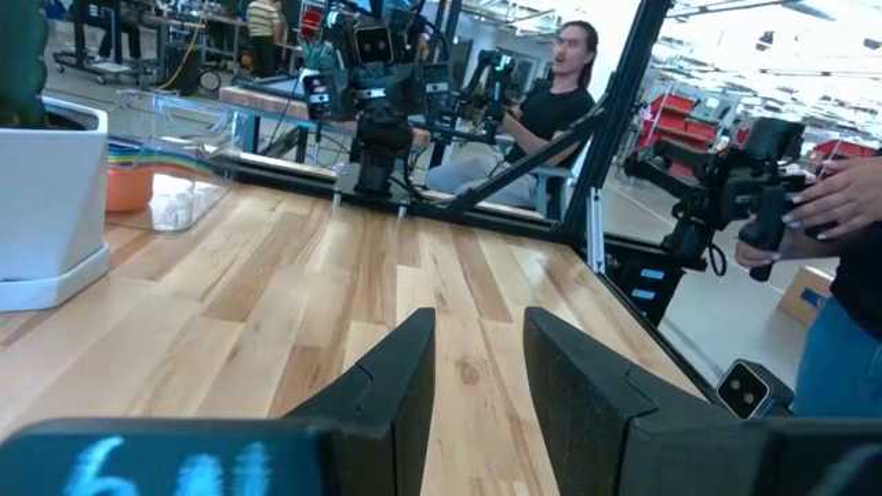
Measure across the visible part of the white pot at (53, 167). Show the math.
Actual size ≈ 17.2 cm
Opposite edges: (55, 99), (55, 305)
Size in the image = 305 − 99 = 206 px
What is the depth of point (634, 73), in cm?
69.9
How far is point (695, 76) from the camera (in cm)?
425.7
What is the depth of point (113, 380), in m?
0.29
